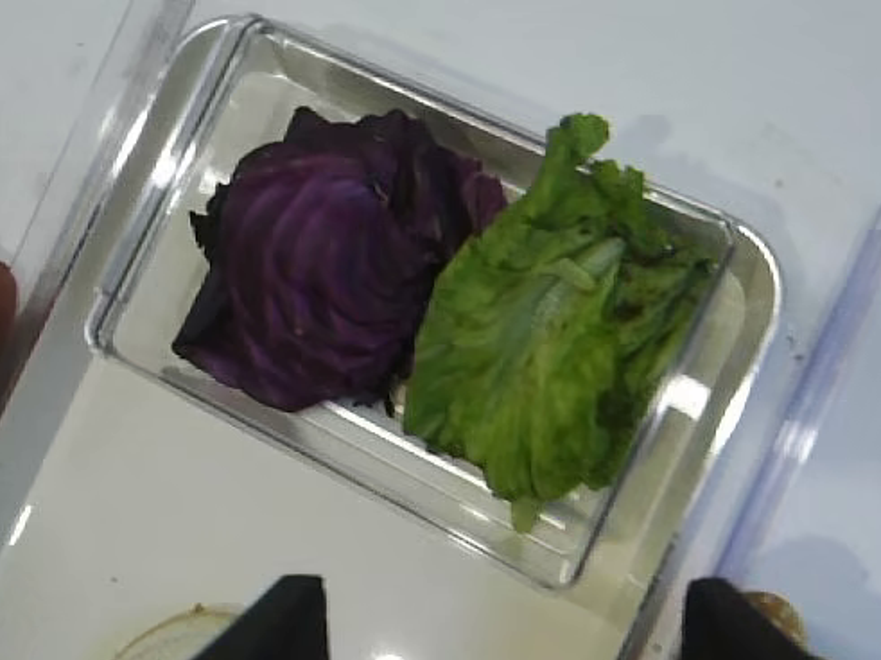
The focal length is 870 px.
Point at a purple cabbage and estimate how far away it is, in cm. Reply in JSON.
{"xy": [329, 237], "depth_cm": 30.7}
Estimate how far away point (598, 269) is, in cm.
29.2
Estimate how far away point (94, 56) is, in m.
0.377
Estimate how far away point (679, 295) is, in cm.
29.2
